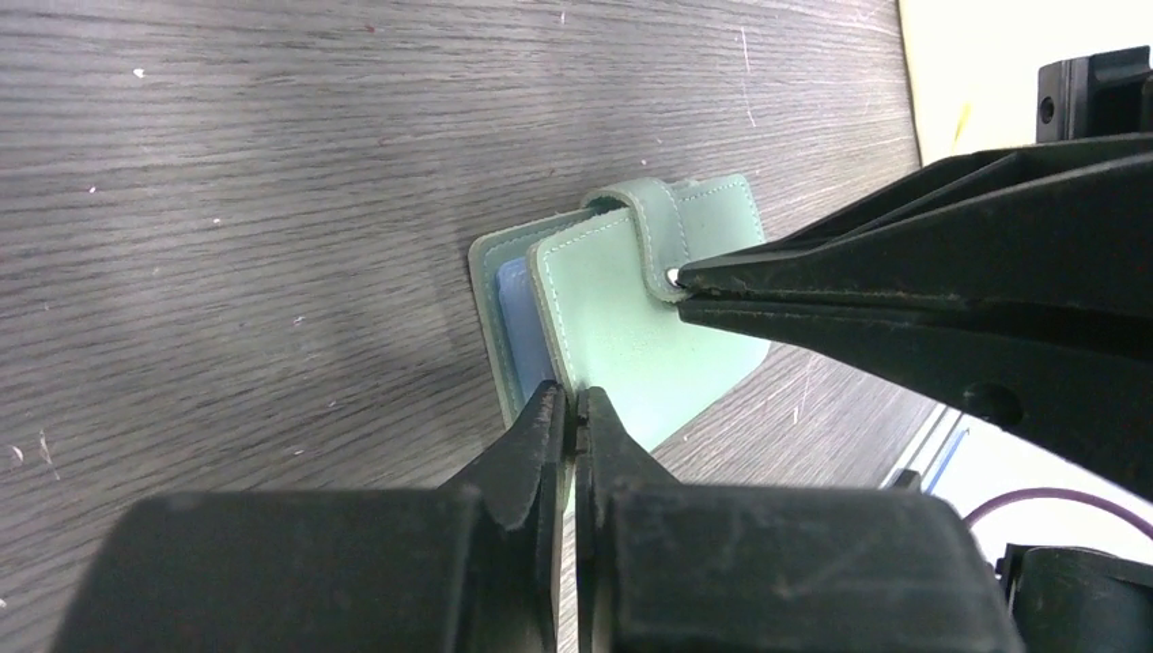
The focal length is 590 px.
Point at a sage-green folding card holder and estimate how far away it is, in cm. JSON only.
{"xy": [603, 250], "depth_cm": 14.7}
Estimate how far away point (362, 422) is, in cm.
12.9
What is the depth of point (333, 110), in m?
0.12
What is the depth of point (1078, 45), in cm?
39.5
